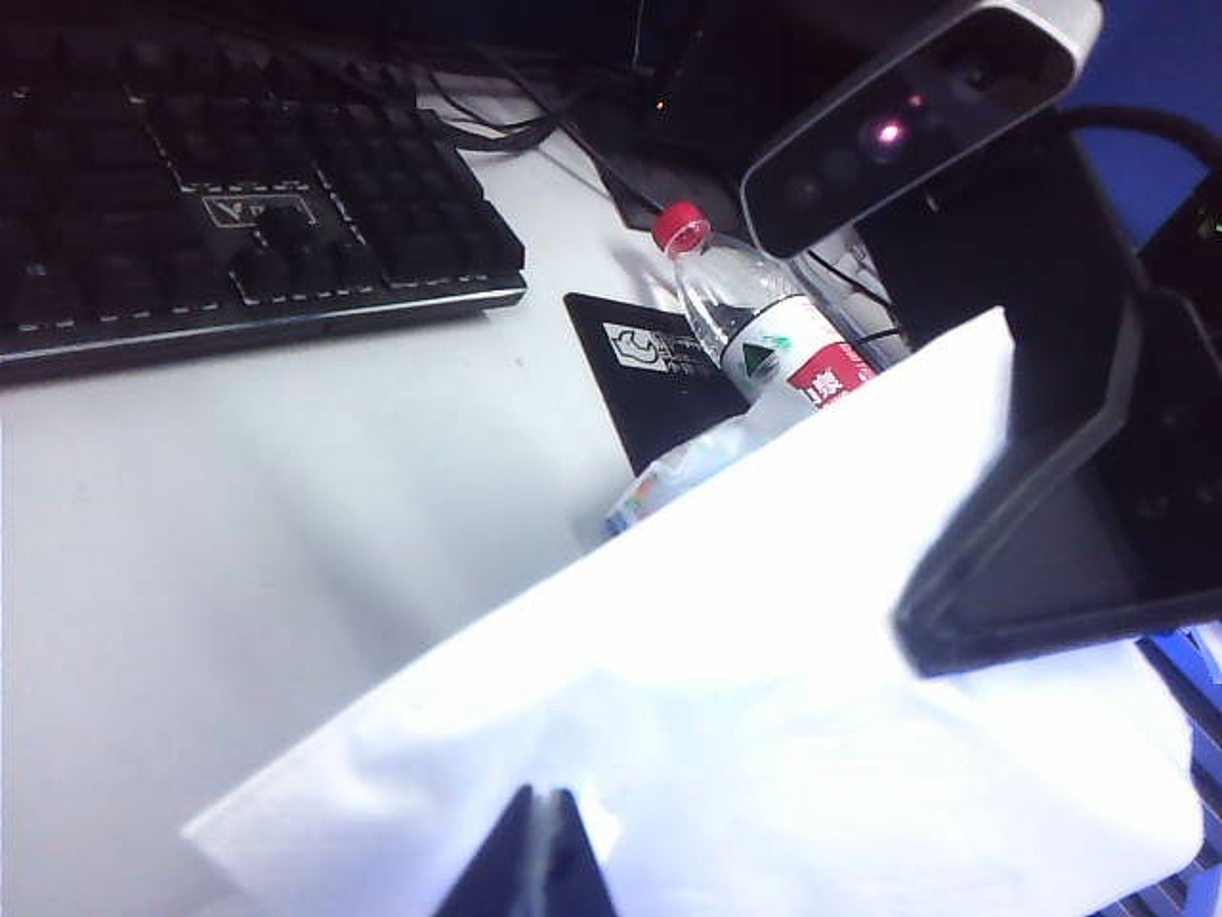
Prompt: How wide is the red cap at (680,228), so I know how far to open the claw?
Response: roughly 30 mm

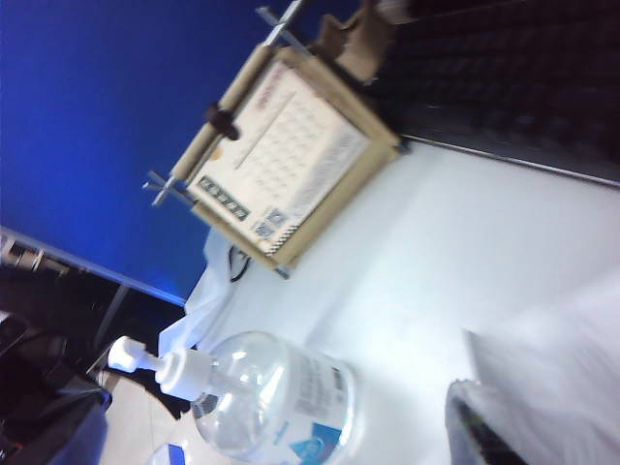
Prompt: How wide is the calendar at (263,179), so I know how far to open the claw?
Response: roughly 107 mm

